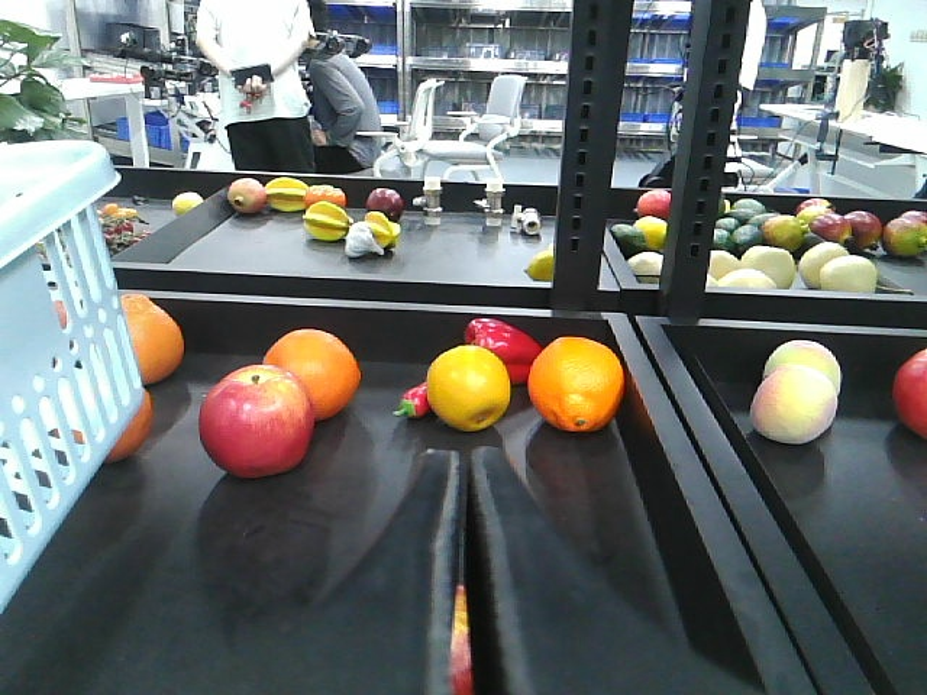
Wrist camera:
The distance between the lens and the dark red apple located at (384, 201) is 146.1 centimetres.
To grasp the lemon located at (468, 384), the gripper must open about 8.2 centimetres.
Judging by eye, the lemon located at (468, 384) is 67.5 centimetres from the camera.
